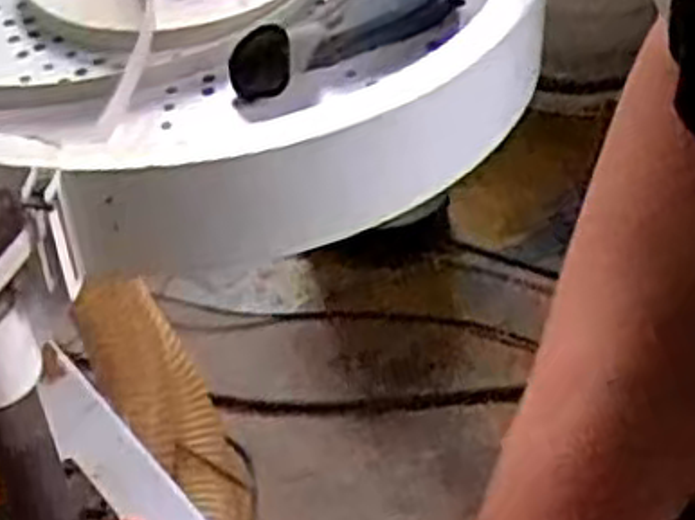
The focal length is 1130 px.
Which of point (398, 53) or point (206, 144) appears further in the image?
point (398, 53)

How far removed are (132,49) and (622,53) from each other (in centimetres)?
159.2

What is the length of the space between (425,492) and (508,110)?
894 mm

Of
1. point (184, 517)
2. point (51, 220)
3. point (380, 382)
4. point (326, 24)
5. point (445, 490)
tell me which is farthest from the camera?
point (380, 382)

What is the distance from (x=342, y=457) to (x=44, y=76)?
0.934 meters

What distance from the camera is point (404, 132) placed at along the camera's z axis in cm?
82.8

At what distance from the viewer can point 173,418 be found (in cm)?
178.0

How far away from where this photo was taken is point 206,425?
180.1cm

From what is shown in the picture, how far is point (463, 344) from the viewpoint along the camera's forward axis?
6.203 feet

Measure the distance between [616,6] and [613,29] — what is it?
5.6 cm

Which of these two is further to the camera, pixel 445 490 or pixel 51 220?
pixel 445 490

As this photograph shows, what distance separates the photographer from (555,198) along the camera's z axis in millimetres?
2235

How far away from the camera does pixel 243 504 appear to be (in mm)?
1669

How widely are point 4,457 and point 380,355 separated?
0.980m

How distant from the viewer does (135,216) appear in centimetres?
78.7

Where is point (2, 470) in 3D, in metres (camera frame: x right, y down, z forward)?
(-0.305, 0.187, 0.987)

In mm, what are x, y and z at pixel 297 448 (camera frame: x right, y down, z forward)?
(-79, 294, 1783)

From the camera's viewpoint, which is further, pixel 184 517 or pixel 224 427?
pixel 224 427

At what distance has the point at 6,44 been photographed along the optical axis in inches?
40.53

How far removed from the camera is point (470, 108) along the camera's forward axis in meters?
0.869

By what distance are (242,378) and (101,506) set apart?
86.4 cm

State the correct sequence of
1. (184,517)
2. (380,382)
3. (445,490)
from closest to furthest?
(184,517) < (445,490) < (380,382)

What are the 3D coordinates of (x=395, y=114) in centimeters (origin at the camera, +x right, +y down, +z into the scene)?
(3.4, -10.5, 81.3)
